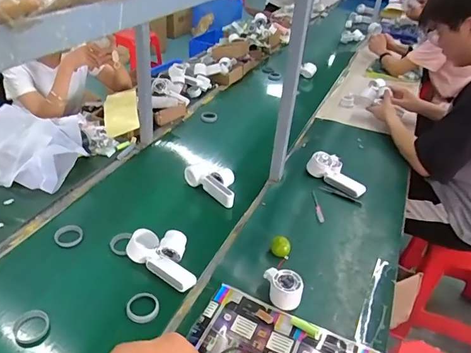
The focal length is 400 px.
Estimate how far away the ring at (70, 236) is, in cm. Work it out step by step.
Endpoints: (53, 236), (83, 236)
Actual size ~ 6.9 cm
Size in the image = 83 - 53 = 30 px
Depth = focal length * actual size / size in the image = 400 * 6.9 / 30 = 92.0 cm
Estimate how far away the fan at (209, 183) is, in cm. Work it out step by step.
Endpoints: (184, 170), (234, 201)
Actual size ~ 15.8 cm
Size in the image = sqrt((234 - 184)**2 + (201 - 170)**2) = 59 px
Depth = focal length * actual size / size in the image = 400 * 15.8 / 59 = 107.1 cm
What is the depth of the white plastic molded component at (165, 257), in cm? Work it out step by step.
Endpoints: (130, 237), (196, 280)
Actual size ~ 16.6 cm
Size in the image = sqrt((196 - 130)**2 + (280 - 237)**2) = 79 px
Depth = focal length * actual size / size in the image = 400 * 16.6 / 79 = 84.1 cm
